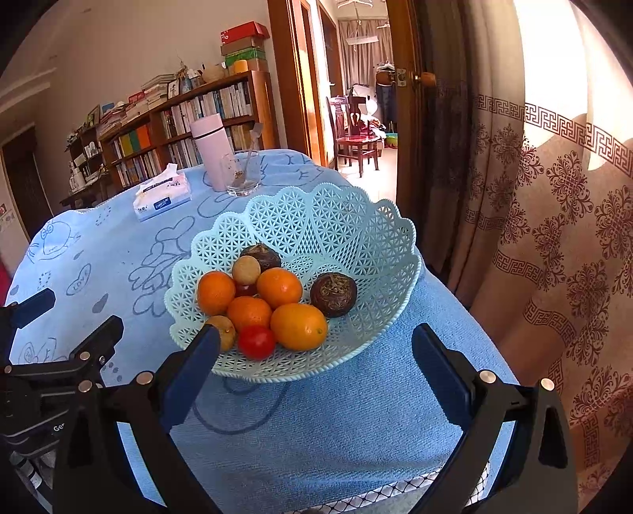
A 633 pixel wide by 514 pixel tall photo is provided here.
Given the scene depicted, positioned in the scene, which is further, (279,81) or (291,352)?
(279,81)

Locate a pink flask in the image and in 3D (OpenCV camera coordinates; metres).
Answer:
(212, 152), at (-0.194, -0.205, 0.408)

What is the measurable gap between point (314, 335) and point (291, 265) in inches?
4.15

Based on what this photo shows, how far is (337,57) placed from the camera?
319.7 cm

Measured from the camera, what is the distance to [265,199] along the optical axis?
0.270 metres

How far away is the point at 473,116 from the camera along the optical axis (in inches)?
25.86

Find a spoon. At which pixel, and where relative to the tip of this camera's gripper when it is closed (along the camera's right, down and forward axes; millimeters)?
(255,132), offset (-115, -284, 292)

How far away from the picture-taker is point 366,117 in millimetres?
2675

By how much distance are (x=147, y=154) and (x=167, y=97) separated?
53.6 cm

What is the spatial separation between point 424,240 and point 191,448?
3.900 ft

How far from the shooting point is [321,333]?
0.530ft

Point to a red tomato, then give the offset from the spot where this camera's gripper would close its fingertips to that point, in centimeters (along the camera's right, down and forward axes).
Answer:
(256, 342), offset (-3.9, 1.9, 2.5)

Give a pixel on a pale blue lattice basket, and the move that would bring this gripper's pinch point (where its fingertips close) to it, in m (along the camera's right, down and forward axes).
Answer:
(336, 222), offset (0.024, -0.076, 0.129)

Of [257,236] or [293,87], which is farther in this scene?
[293,87]

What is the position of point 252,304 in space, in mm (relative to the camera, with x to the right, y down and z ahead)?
(-46, 34, 180)

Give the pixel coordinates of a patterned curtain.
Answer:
(554, 237)

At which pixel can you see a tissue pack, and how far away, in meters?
[162, 198], 0.410 meters

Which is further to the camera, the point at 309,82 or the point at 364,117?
the point at 364,117

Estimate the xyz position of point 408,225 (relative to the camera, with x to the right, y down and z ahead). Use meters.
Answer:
(0.075, -0.026, 0.180)

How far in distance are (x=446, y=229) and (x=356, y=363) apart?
3.383 feet

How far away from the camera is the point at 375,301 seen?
0.183 m

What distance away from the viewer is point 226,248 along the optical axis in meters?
0.254

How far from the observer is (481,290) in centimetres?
61.8
